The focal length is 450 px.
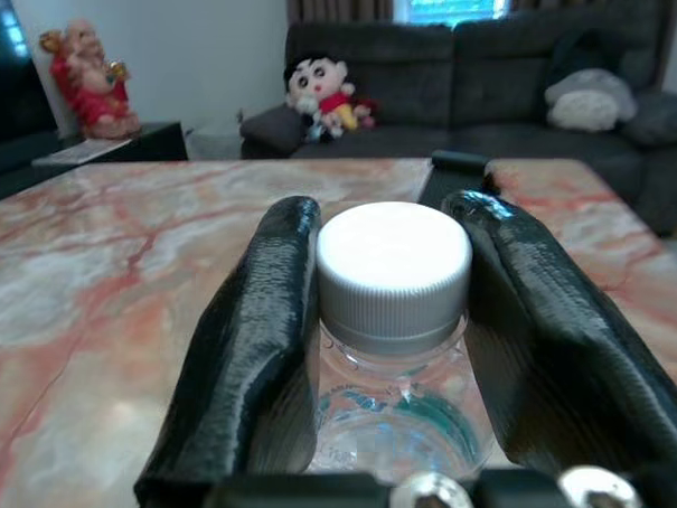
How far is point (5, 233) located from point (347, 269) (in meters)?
0.674

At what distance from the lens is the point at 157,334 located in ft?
1.198

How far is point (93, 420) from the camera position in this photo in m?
0.290

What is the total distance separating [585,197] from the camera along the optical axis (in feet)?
1.817

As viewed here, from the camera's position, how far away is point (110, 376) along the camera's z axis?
0.325 metres

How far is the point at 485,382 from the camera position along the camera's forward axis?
7.9 cm

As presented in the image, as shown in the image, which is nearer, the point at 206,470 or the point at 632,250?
the point at 206,470

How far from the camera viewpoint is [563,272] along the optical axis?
0.065 meters

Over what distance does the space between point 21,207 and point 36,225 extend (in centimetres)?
11.0

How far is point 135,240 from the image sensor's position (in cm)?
53.3

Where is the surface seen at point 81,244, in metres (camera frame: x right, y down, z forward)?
(-0.304, -0.011, 0.533)

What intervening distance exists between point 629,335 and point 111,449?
29.1 cm

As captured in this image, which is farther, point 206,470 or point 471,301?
point 471,301

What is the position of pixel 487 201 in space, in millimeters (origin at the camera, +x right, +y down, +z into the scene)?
(28, -10, 86)

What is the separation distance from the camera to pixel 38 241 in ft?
1.821

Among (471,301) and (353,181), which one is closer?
(471,301)
